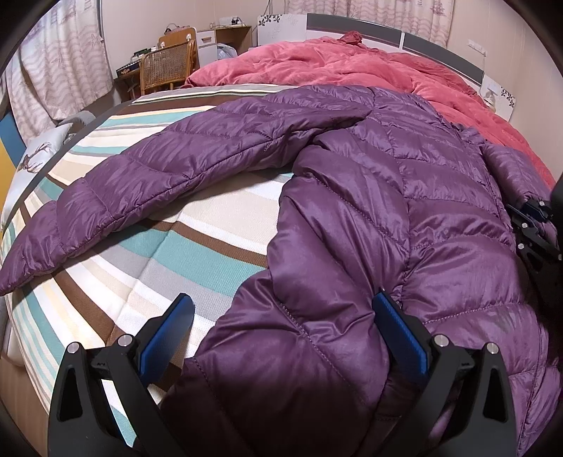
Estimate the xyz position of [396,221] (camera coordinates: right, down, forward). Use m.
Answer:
(0.063, -0.007, 0.106)

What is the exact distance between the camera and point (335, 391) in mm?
66

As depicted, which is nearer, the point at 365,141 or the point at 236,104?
the point at 365,141

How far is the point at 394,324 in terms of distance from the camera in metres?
0.075

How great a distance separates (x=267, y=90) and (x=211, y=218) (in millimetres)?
282

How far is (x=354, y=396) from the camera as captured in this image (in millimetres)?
64

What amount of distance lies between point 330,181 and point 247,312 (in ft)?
0.279

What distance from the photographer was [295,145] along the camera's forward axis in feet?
0.512

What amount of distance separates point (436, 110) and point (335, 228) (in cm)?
34.3

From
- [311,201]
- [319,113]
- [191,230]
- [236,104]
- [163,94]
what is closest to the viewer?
[311,201]

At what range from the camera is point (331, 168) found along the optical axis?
0.127m

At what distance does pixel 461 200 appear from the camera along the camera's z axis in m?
0.121

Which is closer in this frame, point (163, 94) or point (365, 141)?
point (365, 141)

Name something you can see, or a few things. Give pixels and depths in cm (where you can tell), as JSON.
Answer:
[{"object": "crumpled pink duvet", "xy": [352, 67], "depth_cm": 48.7}, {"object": "wicker chair", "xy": [169, 69], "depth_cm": 85.7}, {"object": "striped bed cover", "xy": [141, 267], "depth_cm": 11.8}, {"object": "grey headboard", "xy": [439, 53]}, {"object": "cushion", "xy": [39, 158]}]

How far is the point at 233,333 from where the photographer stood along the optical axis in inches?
3.16

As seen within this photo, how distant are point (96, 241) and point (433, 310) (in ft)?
0.722

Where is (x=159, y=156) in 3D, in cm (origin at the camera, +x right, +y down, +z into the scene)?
(-11.2, -7.3, 16.6)

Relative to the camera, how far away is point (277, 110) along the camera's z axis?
0.627 ft
